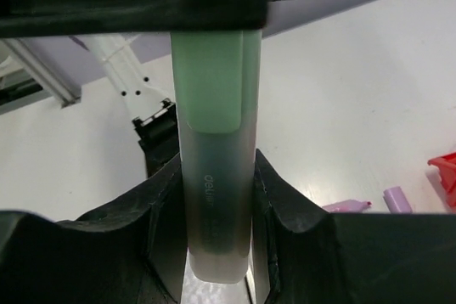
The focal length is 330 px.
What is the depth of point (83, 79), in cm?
75.8
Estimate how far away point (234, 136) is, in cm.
9.5
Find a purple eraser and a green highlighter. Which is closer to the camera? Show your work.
Purple eraser: pixel (397, 202), depth ≈ 44.6 cm
Green highlighter: pixel (214, 64), depth ≈ 8.5 cm
Comparison: 8.5 < 44.6
Closer to the camera: green highlighter
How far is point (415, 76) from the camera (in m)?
0.575
